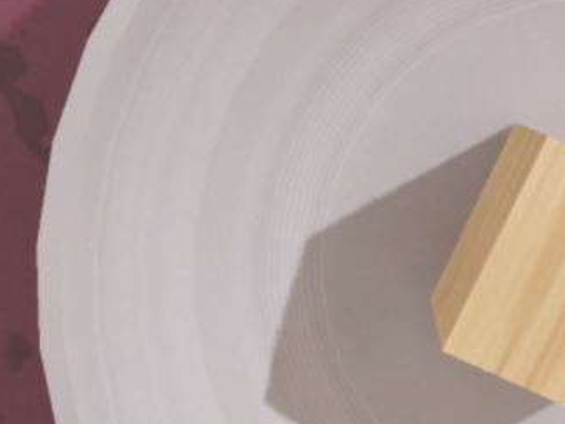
[request] Where along the depth axis is point <508, 94>, counting from the camera? Give it in centimeters. Digits only.
[reply] 15.6
[request] More than 36 cm between the camera and point <164, 292>? Yes or no?
[reply] no
[request] how far away is point <134, 379> from the camera in this shot
Give it in centimeters. Digits only.
[reply] 14.5
[request] How far does point <268, 301> lie from the point of view of this shot? Give it in centimeters. Digits only.
[reply] 15.9
